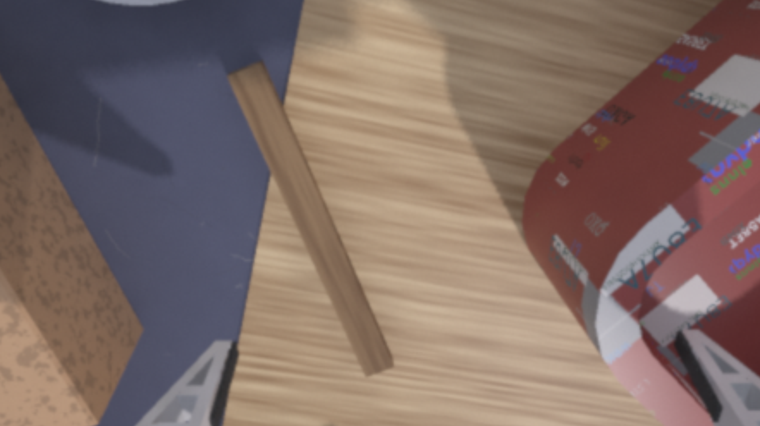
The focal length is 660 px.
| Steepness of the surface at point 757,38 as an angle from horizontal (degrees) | 90° |
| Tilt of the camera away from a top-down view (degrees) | 22° |
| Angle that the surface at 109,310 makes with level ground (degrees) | 90° |
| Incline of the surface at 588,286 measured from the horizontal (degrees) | 90° |
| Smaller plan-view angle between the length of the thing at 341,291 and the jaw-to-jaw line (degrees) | 72° |
